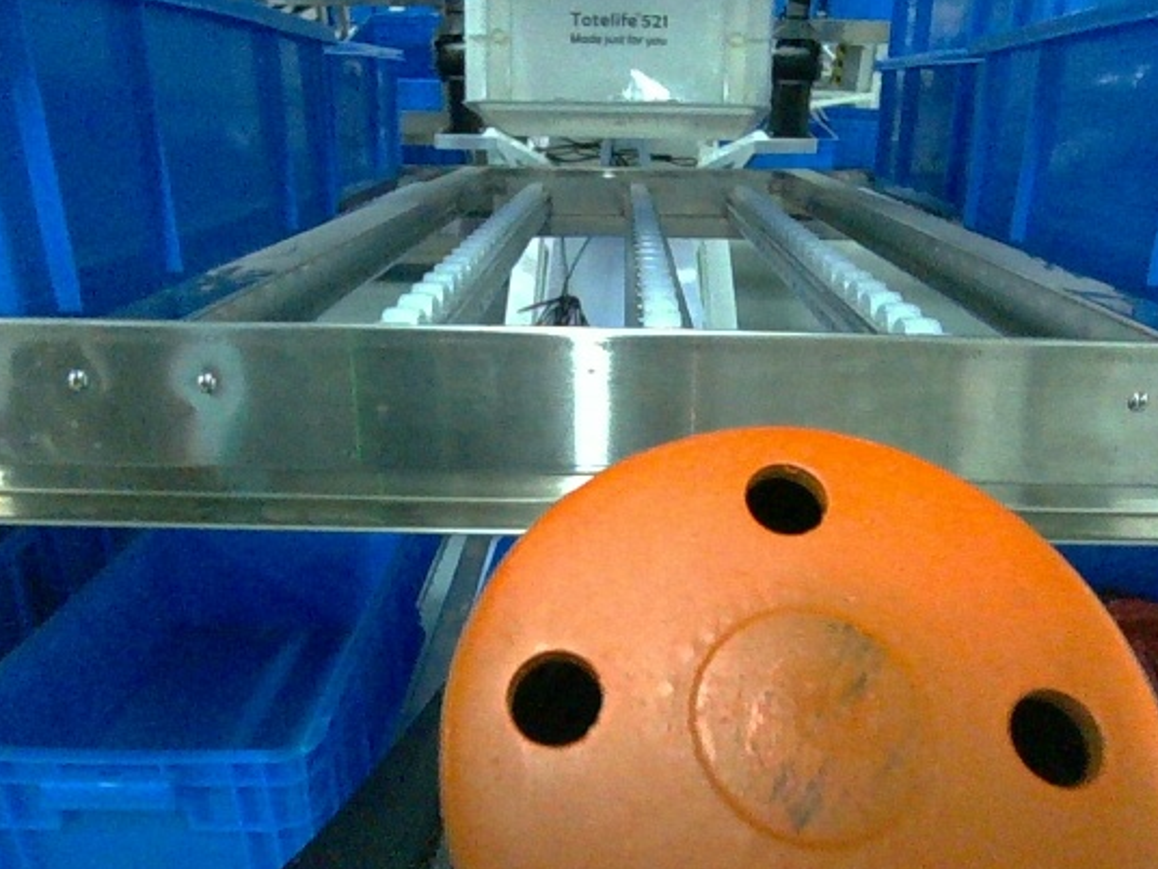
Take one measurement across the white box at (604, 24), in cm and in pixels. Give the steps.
Actual size: about 36.0 cm
Edges: (465, 24), (772, 24)
Apparent size = 772 - 465 = 307 px
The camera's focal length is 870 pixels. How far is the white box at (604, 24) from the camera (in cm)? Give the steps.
Depth = focal length * actual size / apparent size = 870 * 36.0 / 307 = 102.0 cm
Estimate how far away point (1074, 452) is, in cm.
38.6
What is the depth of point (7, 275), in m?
0.38
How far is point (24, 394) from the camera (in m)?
0.36
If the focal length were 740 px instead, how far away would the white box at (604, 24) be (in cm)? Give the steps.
Depth = focal length * actual size / apparent size = 740 * 36.0 / 307 = 86.8 cm
